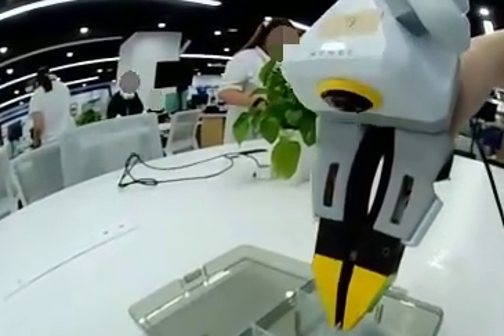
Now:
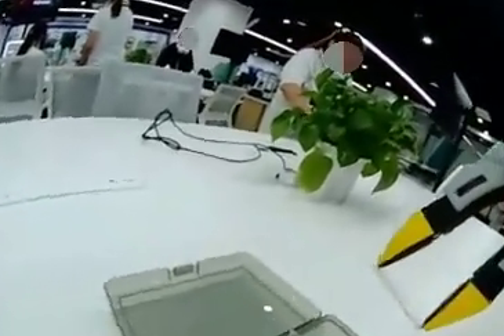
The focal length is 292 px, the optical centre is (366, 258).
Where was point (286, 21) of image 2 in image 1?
[217, 33]
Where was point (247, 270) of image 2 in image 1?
[251, 259]
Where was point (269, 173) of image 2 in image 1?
[246, 175]
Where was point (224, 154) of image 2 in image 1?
[199, 173]
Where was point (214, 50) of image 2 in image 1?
[158, 84]
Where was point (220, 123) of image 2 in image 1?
[186, 149]
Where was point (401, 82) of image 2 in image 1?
hidden
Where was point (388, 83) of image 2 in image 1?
hidden
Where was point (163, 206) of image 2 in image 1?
[160, 235]
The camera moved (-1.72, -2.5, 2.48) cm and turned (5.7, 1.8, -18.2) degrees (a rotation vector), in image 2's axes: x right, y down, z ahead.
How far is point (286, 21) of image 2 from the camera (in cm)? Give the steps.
Same point in image 1: (217, 33)
Lens distortion: too large to triangulate
Estimated depth: about 378.1 cm
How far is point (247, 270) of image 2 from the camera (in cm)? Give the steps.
Same point in image 1: (251, 259)
Lens distortion: too large to triangulate
Estimated depth: about 27.7 cm
